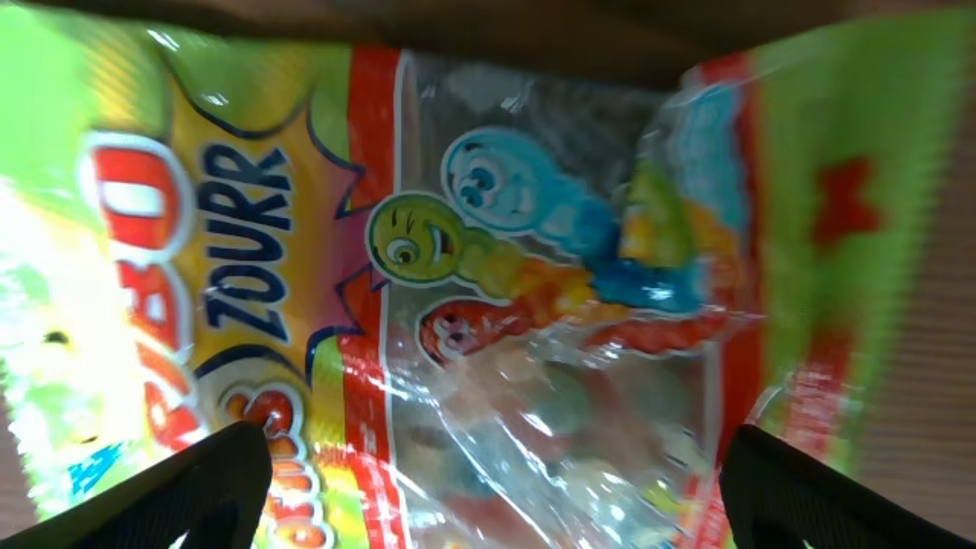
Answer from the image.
Question: Needed: the hand-frame displacement taking the fingertips to the candy bag @ (x=429, y=260). I need it in centimetres.
Answer: Left by 1.0 cm, up by 3.5 cm, forward by 1.1 cm

